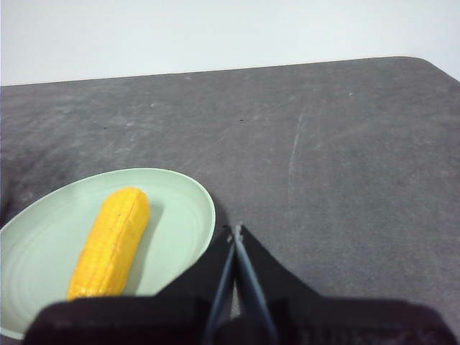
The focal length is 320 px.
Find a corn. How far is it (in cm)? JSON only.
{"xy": [111, 241], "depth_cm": 25.6}
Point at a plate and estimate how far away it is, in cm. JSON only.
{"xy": [180, 215], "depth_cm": 32.5}
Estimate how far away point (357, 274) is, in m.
0.255
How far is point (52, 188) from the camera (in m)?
0.401
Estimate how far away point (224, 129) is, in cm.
49.6
